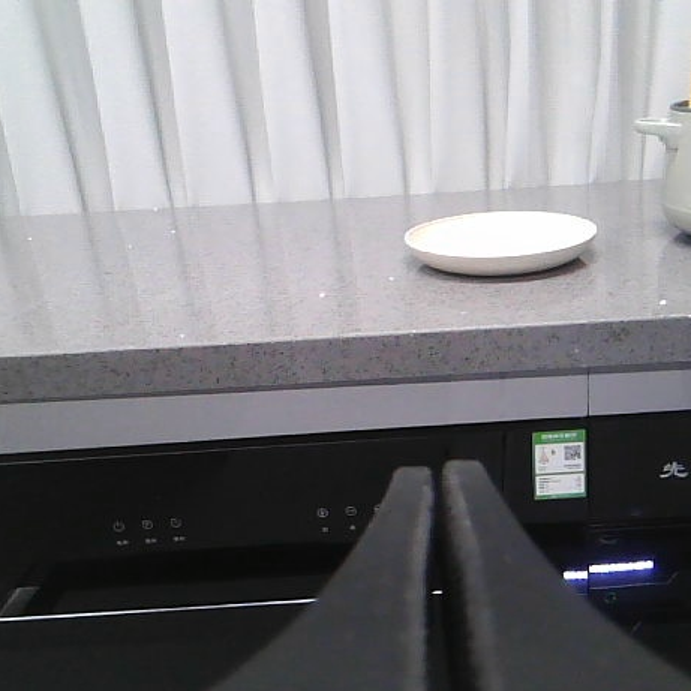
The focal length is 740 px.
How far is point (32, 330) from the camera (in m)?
0.648
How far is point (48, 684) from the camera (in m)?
0.692
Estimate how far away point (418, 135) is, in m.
1.169
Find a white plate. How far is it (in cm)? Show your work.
Pixel: (478, 243)
Edges: (406, 243), (588, 243)
Apparent size = 588 - 406 = 182 px
Physical size ~ 18.9 cm
Distance from the camera = focal length * physical size / apparent size = 740 * 18.9 / 182 = 76.8 cm
